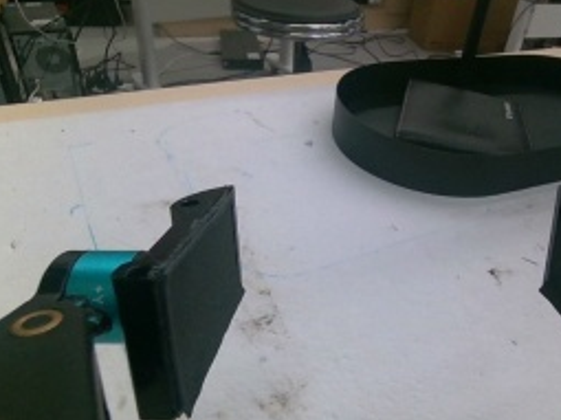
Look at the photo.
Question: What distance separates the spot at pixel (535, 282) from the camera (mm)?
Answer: 225 millimetres

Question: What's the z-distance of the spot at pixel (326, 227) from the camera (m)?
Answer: 0.258 metres

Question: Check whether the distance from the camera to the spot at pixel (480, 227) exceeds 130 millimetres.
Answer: yes

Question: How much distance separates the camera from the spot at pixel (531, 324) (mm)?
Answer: 203 millimetres

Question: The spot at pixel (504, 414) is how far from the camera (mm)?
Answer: 169 millimetres

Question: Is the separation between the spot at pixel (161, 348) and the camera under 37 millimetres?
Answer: no

